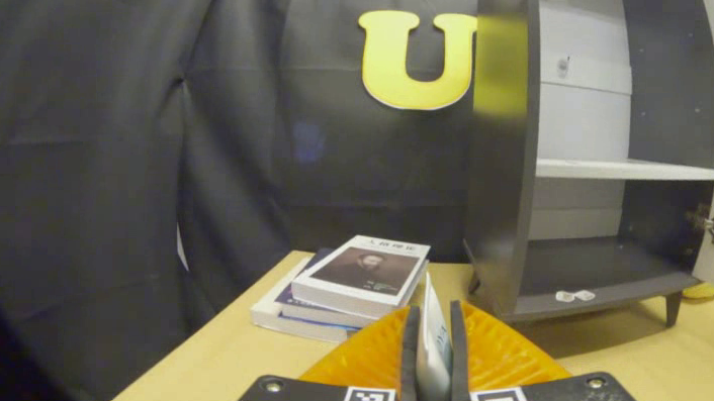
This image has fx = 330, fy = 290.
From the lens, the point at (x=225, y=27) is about 792 millimeters away.
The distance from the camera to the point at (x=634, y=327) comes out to 398 millimeters.
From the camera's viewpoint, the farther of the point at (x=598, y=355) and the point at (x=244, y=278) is the point at (x=244, y=278).
